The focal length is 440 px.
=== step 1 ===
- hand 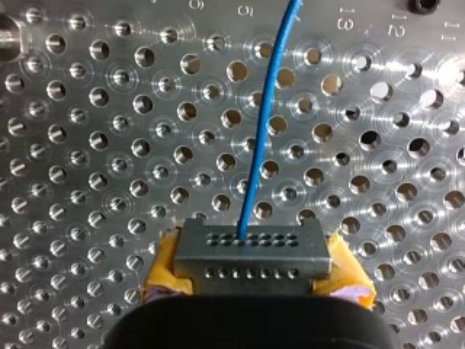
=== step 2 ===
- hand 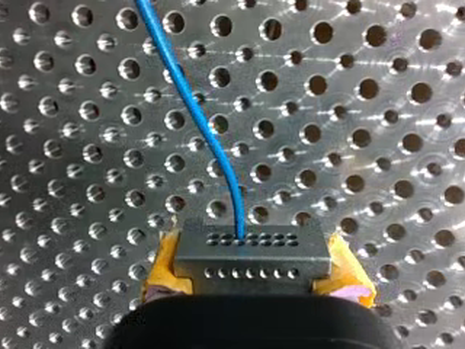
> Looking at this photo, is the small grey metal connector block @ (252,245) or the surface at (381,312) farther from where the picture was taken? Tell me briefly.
The surface at (381,312).
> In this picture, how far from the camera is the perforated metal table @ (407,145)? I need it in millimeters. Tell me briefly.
About 179mm from the camera.
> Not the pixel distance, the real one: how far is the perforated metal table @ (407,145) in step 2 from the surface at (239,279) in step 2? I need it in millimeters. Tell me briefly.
Roughly 102mm.
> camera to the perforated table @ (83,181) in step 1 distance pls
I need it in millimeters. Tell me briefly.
Close to 213mm.
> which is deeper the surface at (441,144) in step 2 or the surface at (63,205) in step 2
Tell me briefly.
The surface at (63,205) in step 2, I'd say.
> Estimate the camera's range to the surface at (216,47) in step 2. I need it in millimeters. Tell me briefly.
It's roughly 183mm from the lens.
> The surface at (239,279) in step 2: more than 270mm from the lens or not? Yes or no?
no
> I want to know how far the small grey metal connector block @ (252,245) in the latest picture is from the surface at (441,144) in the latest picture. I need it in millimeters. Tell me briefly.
~101mm
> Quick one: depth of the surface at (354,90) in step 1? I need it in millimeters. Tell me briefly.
Approximately 180mm.
